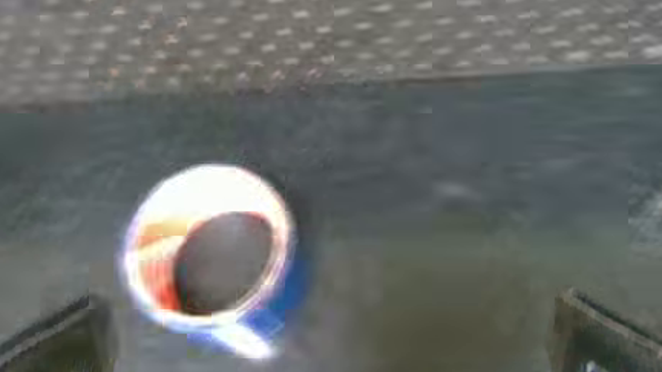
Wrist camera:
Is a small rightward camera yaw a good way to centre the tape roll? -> no
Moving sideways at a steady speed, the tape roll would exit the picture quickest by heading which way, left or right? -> left
